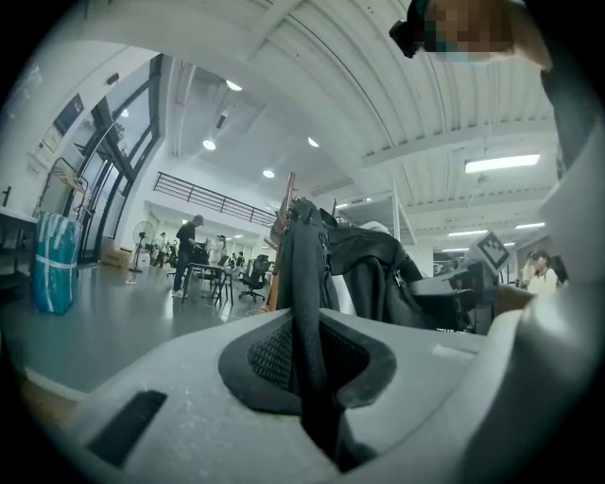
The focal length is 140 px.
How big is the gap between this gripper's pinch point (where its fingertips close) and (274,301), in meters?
0.530

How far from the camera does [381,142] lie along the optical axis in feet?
5.006

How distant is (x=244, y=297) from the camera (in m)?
3.279

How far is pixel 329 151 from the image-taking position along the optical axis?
1615mm

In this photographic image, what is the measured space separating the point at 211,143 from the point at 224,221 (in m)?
3.028

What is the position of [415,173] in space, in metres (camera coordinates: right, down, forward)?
(1.889, -1.112, 1.885)

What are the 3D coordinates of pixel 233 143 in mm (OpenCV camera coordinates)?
(-2446, -3421, 4176)

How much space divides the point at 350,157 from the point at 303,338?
2143mm

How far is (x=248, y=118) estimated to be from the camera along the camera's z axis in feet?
10.961

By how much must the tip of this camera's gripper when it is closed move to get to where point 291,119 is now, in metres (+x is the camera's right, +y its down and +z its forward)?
(-0.119, -1.311, 1.115)

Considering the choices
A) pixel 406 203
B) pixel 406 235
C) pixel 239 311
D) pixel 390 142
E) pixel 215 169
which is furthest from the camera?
pixel 215 169

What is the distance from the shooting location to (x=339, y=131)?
1.408 metres

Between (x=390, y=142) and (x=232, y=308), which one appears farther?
(x=232, y=308)

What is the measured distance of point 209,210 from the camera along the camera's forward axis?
4915 millimetres

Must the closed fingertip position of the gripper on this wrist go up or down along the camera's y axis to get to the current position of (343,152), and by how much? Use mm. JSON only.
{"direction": "up", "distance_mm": 1190}

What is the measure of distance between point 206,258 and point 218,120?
3.967 m

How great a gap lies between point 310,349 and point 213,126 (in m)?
5.664

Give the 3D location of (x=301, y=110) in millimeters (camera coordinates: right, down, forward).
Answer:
(-12, -1255, 1094)

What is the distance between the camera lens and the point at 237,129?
3.627 m

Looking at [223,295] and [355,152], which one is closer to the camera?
[355,152]

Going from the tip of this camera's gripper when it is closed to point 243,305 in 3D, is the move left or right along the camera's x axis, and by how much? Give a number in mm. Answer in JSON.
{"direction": "left", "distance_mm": 1224}

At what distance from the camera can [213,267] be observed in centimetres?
249.4

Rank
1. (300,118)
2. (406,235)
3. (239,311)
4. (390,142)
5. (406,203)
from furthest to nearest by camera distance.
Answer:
(406,203), (239,311), (406,235), (390,142), (300,118)

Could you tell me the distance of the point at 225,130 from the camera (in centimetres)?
362.8

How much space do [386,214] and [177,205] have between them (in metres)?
6.128

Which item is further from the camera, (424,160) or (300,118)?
(424,160)

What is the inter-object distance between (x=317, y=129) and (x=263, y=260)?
9.372ft
